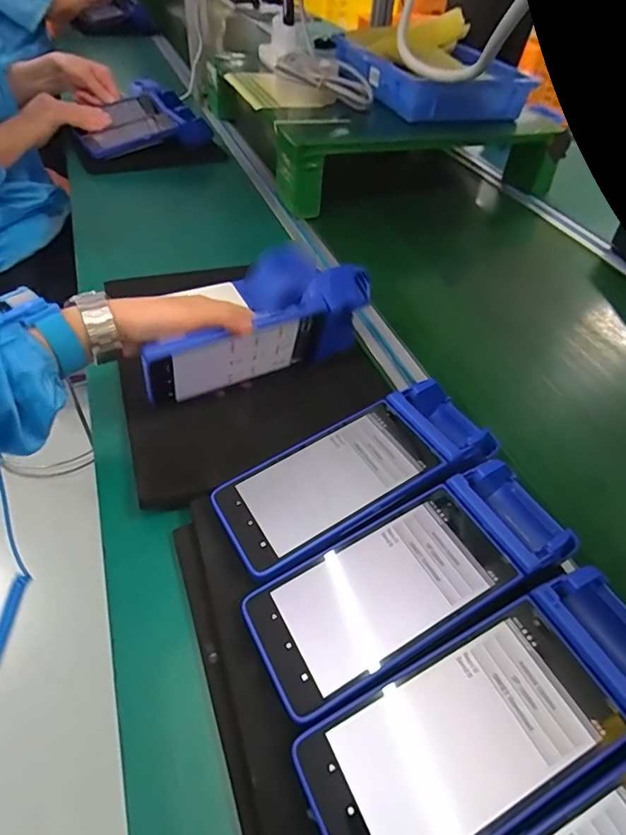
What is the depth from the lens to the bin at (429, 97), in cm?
85.4
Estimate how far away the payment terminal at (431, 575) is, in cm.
31.8
